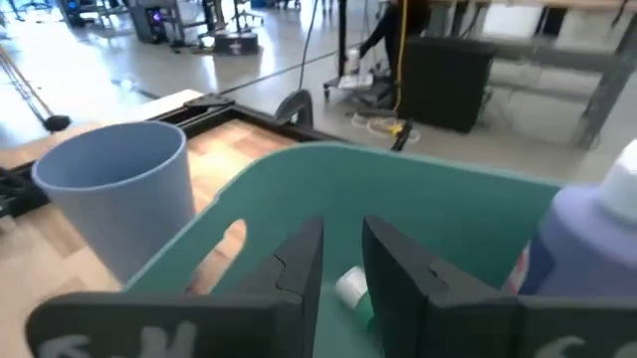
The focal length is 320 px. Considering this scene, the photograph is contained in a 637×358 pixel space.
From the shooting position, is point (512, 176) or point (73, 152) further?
point (73, 152)

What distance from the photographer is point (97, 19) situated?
4.899 m

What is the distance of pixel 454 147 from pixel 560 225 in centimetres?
213.4

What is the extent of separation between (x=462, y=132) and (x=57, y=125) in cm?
222.3

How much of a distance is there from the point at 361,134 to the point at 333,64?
160.5 centimetres

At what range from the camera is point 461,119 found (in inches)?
87.16

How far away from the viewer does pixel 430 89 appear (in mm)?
2218

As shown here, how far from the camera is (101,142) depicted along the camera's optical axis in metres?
0.231

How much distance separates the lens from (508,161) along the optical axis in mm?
1958

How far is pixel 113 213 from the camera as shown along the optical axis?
0.613ft

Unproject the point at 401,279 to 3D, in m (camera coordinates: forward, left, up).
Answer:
(0.072, -0.019, -0.022)

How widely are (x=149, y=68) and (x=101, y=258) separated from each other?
4016 mm

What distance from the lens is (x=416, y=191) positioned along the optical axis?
0.214 metres

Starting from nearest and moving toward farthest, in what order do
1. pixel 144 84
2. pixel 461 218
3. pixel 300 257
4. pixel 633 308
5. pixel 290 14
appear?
pixel 633 308 → pixel 300 257 → pixel 461 218 → pixel 144 84 → pixel 290 14

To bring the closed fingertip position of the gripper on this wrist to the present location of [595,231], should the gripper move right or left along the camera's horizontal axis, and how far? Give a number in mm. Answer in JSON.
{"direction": "right", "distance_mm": 100}

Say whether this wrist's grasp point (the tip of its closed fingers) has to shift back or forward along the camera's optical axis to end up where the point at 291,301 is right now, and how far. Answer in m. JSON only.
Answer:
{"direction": "back", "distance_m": 0.055}

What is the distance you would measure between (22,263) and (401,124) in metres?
2.256

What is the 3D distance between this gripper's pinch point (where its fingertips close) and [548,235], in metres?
0.096

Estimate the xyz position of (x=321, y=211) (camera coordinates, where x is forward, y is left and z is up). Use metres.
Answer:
(0.233, -0.004, -0.022)

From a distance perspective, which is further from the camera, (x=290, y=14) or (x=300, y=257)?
(x=290, y=14)

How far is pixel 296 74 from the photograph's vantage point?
332.1 centimetres

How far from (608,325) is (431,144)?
2231mm

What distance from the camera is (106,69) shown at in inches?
141.51

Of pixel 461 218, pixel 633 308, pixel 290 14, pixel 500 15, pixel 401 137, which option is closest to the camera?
pixel 633 308

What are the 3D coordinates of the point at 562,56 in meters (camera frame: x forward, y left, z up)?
(1.928, -1.496, 0.757)

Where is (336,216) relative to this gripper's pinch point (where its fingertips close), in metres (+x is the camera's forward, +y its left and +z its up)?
(0.129, -0.005, -0.007)

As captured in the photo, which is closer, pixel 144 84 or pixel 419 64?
pixel 419 64
